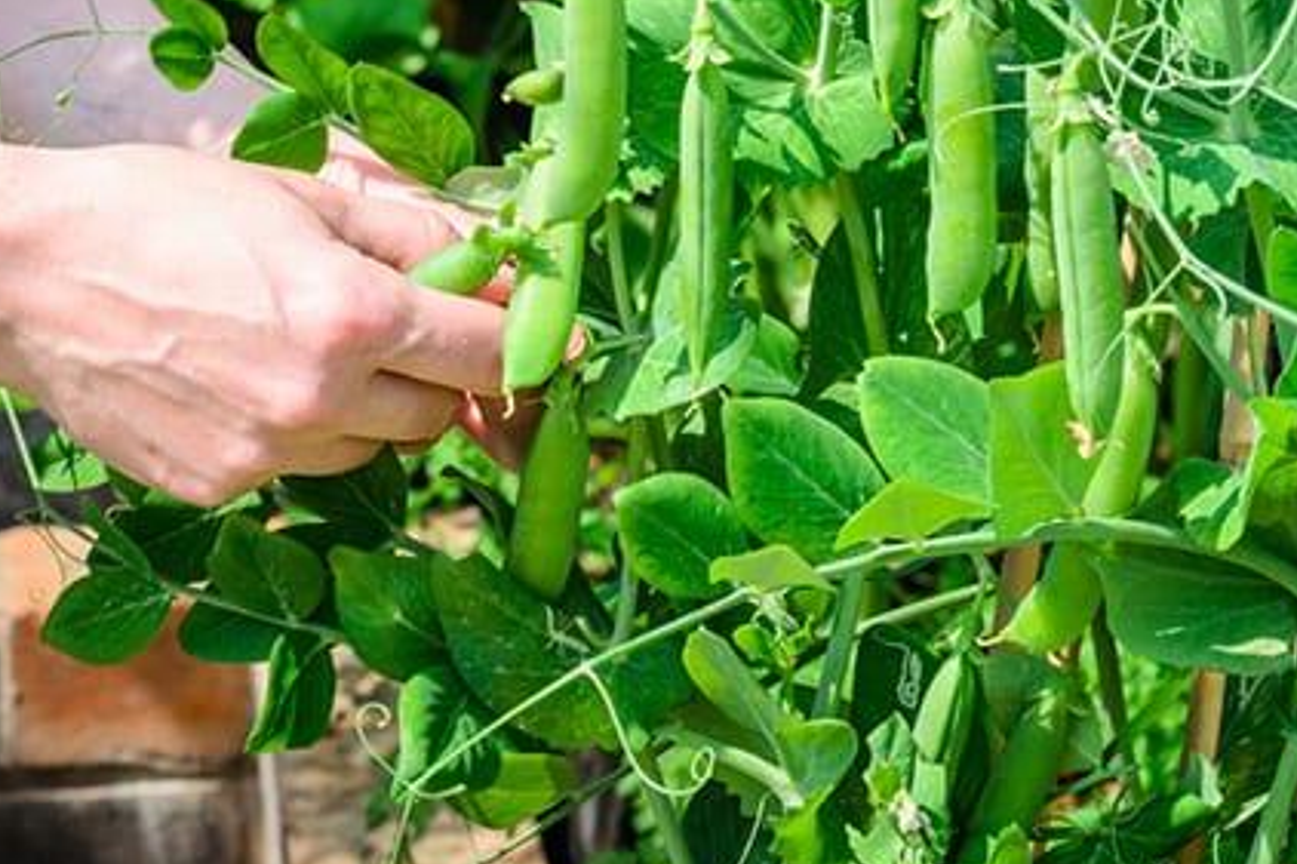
How far does the camera sit from the green pea pod @ (1086, 262)?
Measured from the camera, the green pea pod @ (1086, 262) is 103.4cm away.

Tell me the distance from the viewpoint to the pea pod @ (705, 198).
The estimated depth of the pea pod @ (705, 198) from the camera is 106.7cm.

Quick one: depth of the spot at (456, 650)?
The image puts the spot at (456, 650) at a depth of 113.8cm.

Has the spot at (195, 398) got more than 220cm of space between it and the camera?
No

Taking depth into account, what's the distance between the pea pod @ (705, 198) and the green pea pod @ (1086, 262)?
Taking depth into account, the pea pod @ (705, 198) and the green pea pod @ (1086, 262) are 10.4cm apart.

Camera distance of the spot at (121, 198)?
The spot at (121, 198) has a depth from the camera of 113.5cm.

Can you tell how far the spot at (656, 66) is from the camera?
The spot at (656, 66) has a depth from the camera of 110.4cm.

